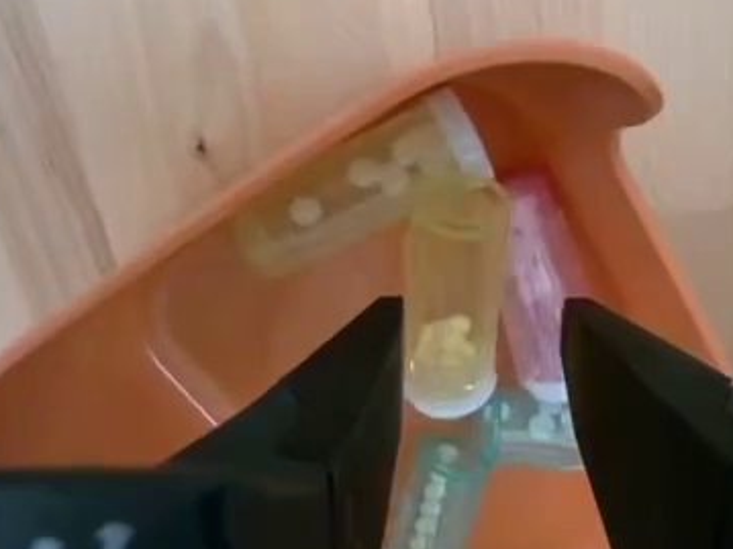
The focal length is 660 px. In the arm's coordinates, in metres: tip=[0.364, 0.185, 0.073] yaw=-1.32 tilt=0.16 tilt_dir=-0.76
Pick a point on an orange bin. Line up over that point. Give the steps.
Orange bin: pixel (86, 364)
Spot straight below the gripper: (427, 208)
Gap right in the image ≈ -0.094 m
Gap up in the image ≈ -0.039 m
Image right, in the arm's axes = (cos(yaw), sin(yaw)) = (cos(-1.32), sin(-1.32)) = (0.248, -0.969)
Image up, in the arm's axes = (-sin(yaw), cos(yaw)) = (0.969, 0.248)
Move = gap right × image right + gap up × image up = -0.094 × (0.248, -0.969) + (-0.039) × (0.969, 0.248) = (-0.061, 0.081) m
New position = tip + move = (0.364, 0.185) + (-0.061, 0.081) = (0.303, 0.266) m
Length of the move = √((-0.061)² + 0.081²) = 0.101 m
Lined up before moving (within 0.02 m)? 0.101 ≥ 0.02, so no
